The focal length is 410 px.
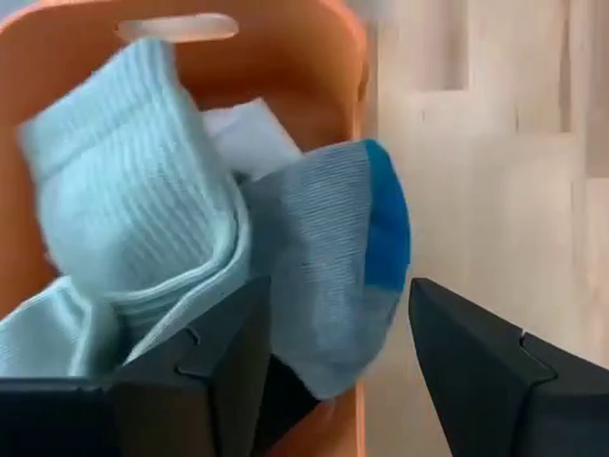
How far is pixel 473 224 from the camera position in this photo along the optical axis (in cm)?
19.4

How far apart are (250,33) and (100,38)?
58mm

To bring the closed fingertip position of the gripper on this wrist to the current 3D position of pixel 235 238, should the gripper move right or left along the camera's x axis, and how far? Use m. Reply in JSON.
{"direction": "left", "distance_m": 0.032}

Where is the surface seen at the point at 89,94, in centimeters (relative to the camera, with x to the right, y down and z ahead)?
(-7.7, -4.8, 14.7)

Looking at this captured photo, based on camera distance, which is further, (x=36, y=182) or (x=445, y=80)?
(x=445, y=80)

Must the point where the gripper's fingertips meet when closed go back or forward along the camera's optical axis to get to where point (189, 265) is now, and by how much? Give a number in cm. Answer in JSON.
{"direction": "forward", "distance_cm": 2.3}

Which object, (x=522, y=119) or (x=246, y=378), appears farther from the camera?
(x=522, y=119)

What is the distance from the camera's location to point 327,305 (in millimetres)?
128

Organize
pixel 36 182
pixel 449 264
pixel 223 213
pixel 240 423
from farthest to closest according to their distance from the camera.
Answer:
1. pixel 449 264
2. pixel 36 182
3. pixel 223 213
4. pixel 240 423

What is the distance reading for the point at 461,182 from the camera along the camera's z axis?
0.641ft

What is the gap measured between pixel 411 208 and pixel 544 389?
0.482 feet

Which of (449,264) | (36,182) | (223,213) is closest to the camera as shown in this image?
(223,213)

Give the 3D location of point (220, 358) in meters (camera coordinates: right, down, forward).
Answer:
(-0.013, 0.020, 0.064)

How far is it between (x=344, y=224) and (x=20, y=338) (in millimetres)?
110

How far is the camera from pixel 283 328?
0.133m

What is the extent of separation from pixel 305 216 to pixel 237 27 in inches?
3.19

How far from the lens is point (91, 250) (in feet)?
0.456

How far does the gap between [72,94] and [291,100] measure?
91 mm

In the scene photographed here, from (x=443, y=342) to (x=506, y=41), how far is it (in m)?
0.170

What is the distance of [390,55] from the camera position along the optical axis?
20.1 centimetres

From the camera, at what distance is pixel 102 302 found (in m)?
0.130

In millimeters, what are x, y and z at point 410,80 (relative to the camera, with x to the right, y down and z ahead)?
(52, -72, 200)

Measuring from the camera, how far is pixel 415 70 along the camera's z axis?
0.199 m

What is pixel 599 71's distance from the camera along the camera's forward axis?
187mm

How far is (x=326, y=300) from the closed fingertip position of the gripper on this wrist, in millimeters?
20

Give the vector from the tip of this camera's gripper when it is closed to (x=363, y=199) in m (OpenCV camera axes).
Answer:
(0.007, -0.029, 0.019)
